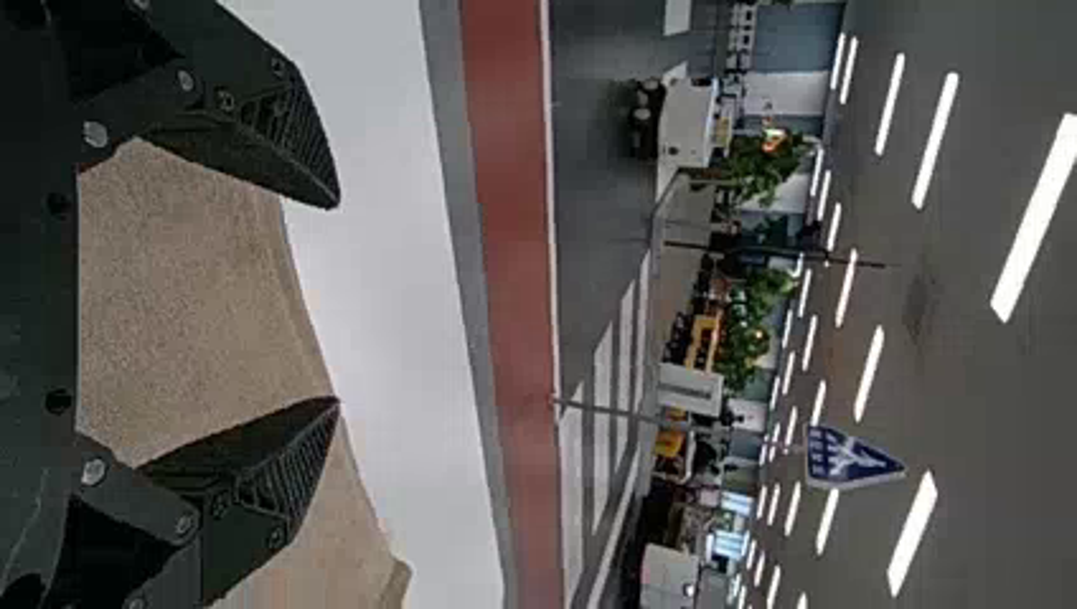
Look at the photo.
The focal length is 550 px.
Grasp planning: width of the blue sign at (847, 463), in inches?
17.8 inches.

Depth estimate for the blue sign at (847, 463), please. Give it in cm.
295.3 centimetres.

